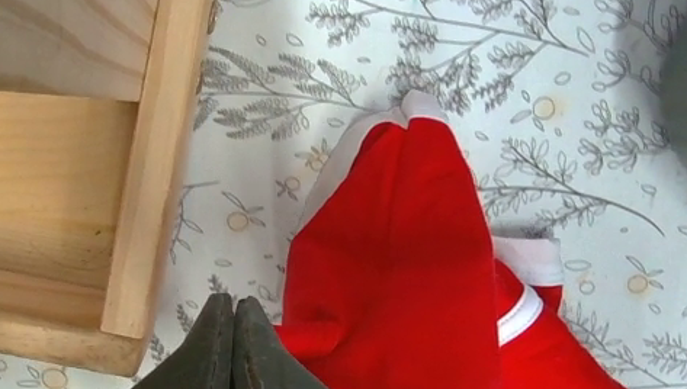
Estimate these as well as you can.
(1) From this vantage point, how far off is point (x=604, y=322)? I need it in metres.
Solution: Approx. 0.298 m.
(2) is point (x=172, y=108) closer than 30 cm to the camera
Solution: Yes.
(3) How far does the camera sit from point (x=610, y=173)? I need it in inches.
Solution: Approx. 11.3 in.
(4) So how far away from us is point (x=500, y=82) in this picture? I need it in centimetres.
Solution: Approx. 27.5 cm.
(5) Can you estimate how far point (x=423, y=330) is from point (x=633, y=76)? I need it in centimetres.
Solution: Approx. 14.3 cm.
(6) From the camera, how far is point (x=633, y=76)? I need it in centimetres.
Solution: Approx. 28.4 cm.
